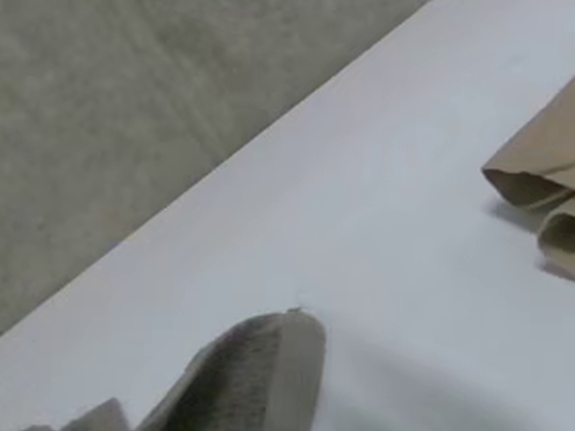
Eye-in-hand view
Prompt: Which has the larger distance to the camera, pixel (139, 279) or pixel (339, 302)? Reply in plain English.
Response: Of pixel (139, 279) and pixel (339, 302), the one with the larger depth is pixel (139, 279).

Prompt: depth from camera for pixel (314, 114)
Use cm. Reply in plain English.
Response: From where the picture was taken, pixel (314, 114) is about 65.9 centimeters away.

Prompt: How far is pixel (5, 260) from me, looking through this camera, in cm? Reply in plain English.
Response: Relative to the camera, pixel (5, 260) sits at a depth of 64.5 centimeters.

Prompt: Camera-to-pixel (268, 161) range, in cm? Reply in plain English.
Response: The scene depth at pixel (268, 161) is 62.0 centimeters.

